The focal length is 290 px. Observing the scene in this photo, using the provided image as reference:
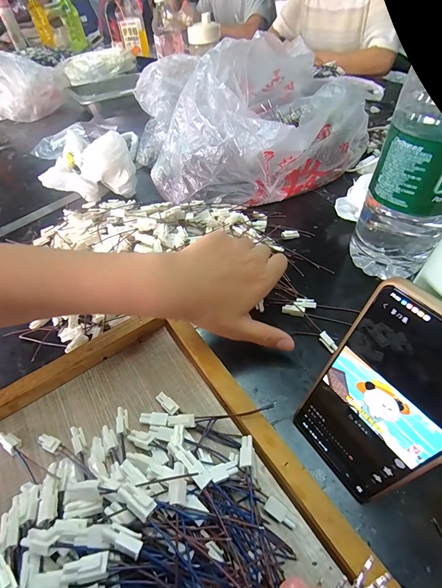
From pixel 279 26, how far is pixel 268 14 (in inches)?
12.98

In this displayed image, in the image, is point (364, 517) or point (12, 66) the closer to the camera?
point (364, 517)

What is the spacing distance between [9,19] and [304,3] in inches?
69.42

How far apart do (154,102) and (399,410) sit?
2.128 feet

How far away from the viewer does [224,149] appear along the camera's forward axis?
1.328 ft

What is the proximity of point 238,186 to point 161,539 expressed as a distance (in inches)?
17.47

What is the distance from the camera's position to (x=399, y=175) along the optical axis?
279 mm

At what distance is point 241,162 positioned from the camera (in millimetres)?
418

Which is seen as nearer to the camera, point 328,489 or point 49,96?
point 328,489

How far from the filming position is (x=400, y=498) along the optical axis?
230 millimetres

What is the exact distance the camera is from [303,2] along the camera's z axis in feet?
3.66

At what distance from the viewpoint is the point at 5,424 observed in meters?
0.29

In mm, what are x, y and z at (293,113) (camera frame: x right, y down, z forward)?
(146, -362, 585)

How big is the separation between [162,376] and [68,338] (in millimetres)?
124

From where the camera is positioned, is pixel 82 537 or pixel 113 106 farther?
pixel 113 106

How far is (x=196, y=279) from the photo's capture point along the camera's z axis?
0.25 meters

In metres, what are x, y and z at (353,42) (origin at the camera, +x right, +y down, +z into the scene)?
(0.456, -0.863, 1.004)

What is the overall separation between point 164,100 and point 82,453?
0.60 meters

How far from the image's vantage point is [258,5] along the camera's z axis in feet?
4.71

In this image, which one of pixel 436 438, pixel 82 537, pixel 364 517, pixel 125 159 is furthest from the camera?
pixel 125 159

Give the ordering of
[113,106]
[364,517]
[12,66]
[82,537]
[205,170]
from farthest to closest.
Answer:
[12,66] > [113,106] > [205,170] > [364,517] > [82,537]

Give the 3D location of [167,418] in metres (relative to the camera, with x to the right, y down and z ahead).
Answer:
(-0.049, 0.113, 0.264)

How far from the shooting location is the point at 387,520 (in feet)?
0.73
